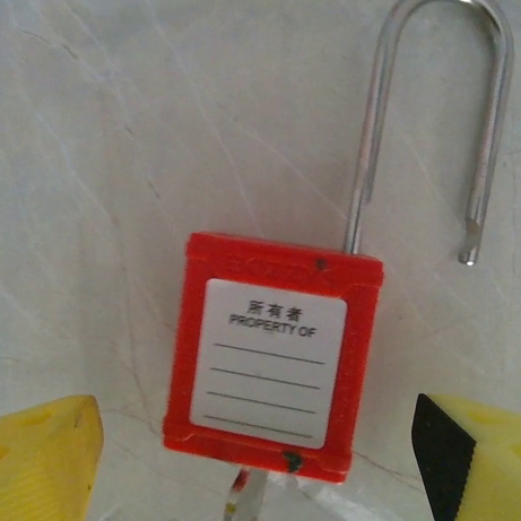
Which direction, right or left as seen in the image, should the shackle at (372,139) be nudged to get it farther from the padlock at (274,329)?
right
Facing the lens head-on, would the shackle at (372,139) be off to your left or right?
left
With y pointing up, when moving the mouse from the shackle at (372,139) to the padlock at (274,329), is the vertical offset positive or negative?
negative
